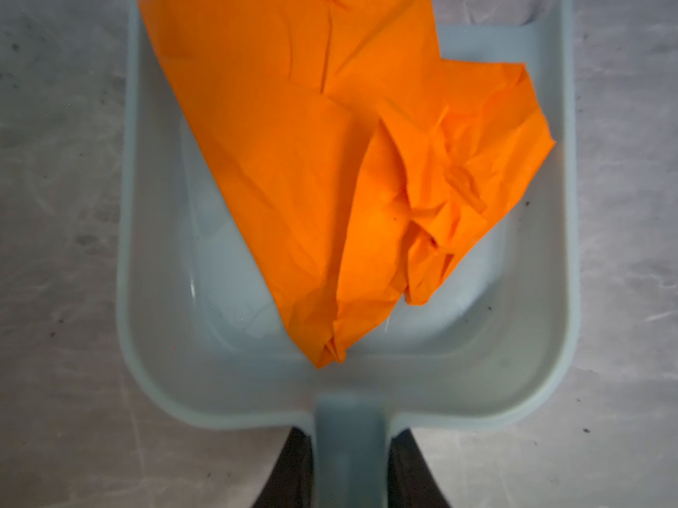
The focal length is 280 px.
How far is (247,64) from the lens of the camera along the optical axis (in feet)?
0.255

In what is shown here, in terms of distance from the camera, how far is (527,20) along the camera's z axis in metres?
0.092

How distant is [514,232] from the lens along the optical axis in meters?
0.093

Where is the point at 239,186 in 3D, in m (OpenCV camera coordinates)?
(-0.029, -0.019, 0.085)

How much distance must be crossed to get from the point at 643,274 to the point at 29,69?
0.224 meters

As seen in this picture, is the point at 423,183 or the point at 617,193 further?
the point at 617,193

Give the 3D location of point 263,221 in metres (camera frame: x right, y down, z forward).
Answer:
(-0.022, -0.009, 0.086)

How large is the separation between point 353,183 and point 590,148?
0.088 metres

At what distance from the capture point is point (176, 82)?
8.0 centimetres

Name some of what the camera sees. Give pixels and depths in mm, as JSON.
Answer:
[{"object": "orange scrap", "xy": [327, 176], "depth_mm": 80}]

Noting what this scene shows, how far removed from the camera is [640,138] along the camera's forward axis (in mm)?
96

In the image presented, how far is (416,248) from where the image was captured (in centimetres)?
8.0

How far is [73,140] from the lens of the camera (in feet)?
0.325

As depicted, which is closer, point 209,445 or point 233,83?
point 233,83

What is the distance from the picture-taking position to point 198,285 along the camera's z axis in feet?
0.315

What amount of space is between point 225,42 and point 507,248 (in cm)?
10.3

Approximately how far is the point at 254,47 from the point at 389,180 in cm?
5.0
